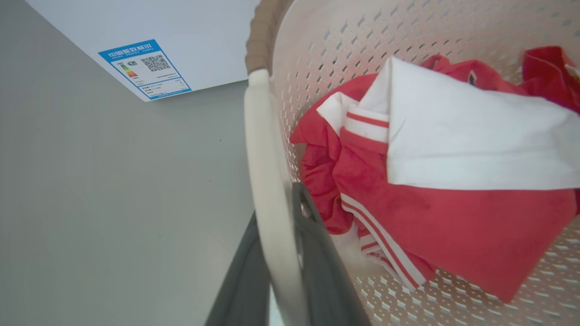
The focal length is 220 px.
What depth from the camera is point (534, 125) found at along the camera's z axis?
124 millimetres

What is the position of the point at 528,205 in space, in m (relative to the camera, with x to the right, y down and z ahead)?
(0.150, 0.030, 0.130)

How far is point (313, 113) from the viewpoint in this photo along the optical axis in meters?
0.19

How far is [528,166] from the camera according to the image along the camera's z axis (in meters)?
0.13

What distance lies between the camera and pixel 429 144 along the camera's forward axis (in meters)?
0.14

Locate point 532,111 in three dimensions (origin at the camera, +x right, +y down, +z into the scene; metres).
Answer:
(0.146, -0.027, 0.124)

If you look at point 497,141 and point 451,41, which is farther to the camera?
point 451,41

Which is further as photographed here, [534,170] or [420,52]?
[420,52]

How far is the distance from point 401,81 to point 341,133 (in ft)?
0.18

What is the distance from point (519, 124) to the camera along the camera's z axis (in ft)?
0.41

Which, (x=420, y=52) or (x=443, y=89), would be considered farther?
(x=420, y=52)

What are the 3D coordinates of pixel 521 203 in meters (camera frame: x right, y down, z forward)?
(0.146, 0.029, 0.131)

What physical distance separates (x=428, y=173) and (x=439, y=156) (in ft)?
0.04

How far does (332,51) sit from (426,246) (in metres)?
0.15

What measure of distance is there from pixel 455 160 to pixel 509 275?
9.0cm

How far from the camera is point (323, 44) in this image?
0.16m

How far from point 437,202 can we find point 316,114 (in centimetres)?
10.7

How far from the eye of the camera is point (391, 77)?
0.14 metres

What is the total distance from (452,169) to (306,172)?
105 mm

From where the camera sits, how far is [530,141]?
12.5cm

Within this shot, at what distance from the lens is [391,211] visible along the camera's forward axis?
15.5 centimetres
